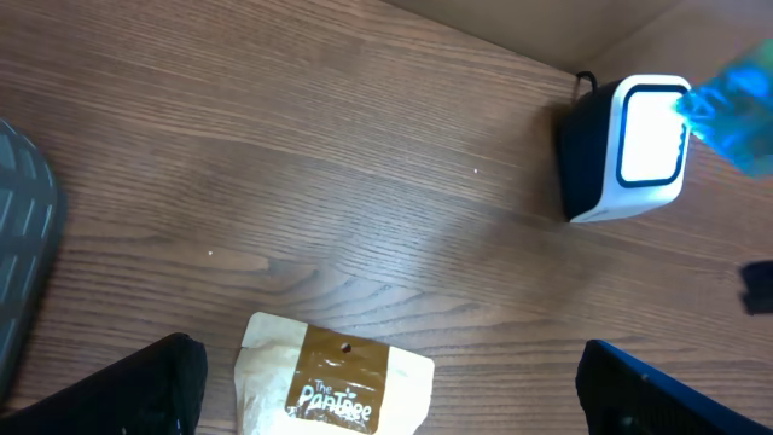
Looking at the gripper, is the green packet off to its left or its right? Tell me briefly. Confirmed: right.
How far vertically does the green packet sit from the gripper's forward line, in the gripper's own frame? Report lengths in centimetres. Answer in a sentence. I'd say 2.1 cm up.
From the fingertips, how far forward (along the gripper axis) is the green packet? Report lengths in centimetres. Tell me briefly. Roughly 18.4 cm.
